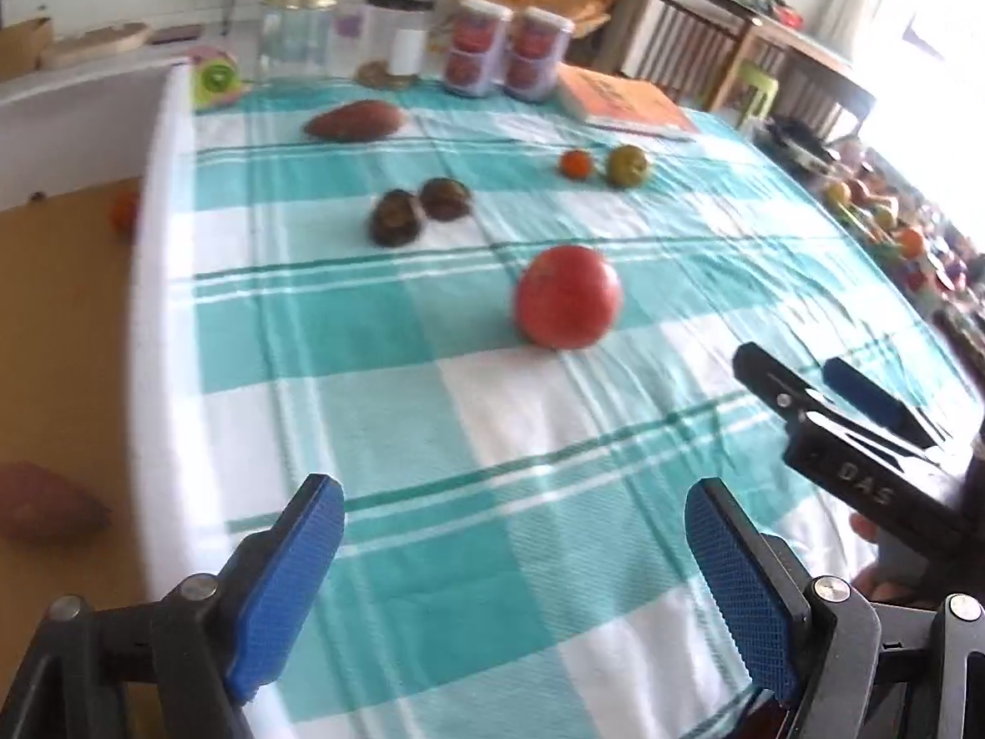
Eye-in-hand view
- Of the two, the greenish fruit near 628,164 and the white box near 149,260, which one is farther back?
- The greenish fruit.
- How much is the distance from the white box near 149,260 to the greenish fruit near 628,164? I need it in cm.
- 45.0cm.
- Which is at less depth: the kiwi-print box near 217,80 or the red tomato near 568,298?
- The red tomato.
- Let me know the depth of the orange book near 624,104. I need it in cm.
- 65.2cm.
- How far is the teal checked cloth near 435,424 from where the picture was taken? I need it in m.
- 0.278m.
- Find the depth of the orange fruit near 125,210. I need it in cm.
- 29.7cm.
